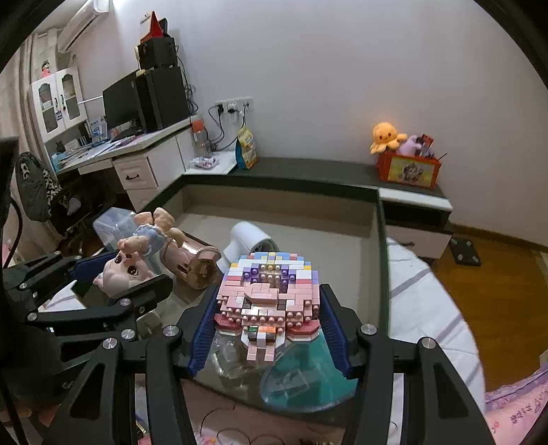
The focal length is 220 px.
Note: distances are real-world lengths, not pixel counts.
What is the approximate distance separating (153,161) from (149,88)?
417 mm

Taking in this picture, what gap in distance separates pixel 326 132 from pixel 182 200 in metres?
1.024

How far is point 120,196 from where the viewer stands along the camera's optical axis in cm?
190.6

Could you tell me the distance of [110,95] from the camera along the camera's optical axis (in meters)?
1.044

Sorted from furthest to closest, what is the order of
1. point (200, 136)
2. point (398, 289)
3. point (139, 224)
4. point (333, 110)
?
point (200, 136), point (333, 110), point (398, 289), point (139, 224)

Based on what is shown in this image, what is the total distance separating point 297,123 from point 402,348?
3.999 ft

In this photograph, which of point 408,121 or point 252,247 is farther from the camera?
point 408,121

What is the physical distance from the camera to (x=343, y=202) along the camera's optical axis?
24.1 centimetres

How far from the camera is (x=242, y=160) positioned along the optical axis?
3.727 ft

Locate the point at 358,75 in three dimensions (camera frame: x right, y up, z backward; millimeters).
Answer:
(435, 757, -862)

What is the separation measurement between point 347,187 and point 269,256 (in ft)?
0.510

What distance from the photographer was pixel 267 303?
0.094 meters

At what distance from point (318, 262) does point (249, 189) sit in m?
0.127

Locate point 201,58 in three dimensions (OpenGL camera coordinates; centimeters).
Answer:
(-42.0, 99.1, -96.4)

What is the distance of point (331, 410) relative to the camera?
10.5cm

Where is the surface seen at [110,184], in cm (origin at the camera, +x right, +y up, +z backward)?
(-178.9, 45.3, -186.5)

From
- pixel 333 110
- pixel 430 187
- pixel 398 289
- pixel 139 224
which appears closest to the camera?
pixel 139 224

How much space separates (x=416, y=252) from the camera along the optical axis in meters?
0.955

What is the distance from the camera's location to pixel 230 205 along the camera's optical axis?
294mm

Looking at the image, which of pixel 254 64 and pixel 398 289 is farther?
pixel 254 64

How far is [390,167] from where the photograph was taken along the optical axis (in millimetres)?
913

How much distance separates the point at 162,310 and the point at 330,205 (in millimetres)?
215
